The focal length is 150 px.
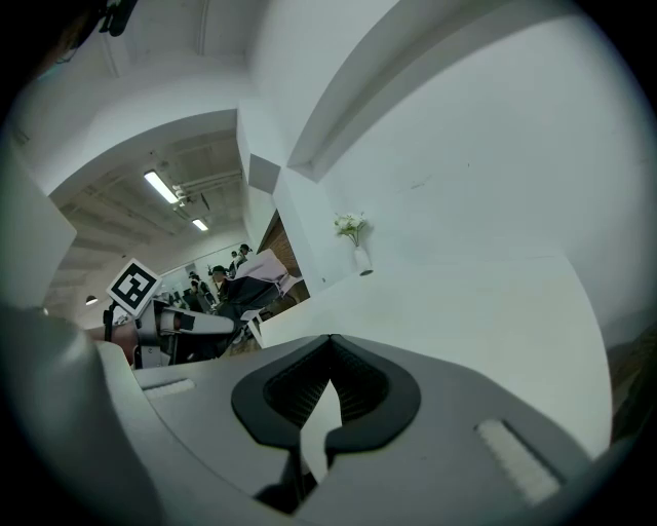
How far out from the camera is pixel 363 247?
30.50 inches

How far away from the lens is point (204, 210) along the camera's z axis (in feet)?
10.705

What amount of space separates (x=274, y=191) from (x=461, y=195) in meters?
1.146

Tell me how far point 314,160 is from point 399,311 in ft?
3.021

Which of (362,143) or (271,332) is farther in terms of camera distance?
(362,143)

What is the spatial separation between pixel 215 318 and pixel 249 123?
114.9 centimetres

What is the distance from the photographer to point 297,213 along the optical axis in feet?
2.820

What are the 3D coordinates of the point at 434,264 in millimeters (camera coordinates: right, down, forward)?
(369, 18, 489)

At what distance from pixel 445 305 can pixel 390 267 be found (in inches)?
14.83

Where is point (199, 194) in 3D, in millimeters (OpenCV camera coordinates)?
(-2800, -1388, 2577)

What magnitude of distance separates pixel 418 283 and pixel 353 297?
212 mm

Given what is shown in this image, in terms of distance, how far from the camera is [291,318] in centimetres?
51.4

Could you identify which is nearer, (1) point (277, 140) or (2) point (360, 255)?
(2) point (360, 255)

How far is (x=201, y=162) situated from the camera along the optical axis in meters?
2.013

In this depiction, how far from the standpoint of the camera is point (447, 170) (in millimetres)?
346

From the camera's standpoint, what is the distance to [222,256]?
3967mm

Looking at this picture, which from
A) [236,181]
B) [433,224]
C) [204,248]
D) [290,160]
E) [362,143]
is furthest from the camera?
[204,248]

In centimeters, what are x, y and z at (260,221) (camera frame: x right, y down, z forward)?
(-116.3, -63.1, 238.5)

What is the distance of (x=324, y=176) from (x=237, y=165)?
296.5cm

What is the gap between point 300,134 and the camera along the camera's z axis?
0.592 meters

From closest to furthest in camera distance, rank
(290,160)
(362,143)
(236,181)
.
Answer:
(362,143), (290,160), (236,181)

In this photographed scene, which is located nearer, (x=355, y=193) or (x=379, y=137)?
(x=379, y=137)

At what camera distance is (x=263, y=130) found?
0.765 m
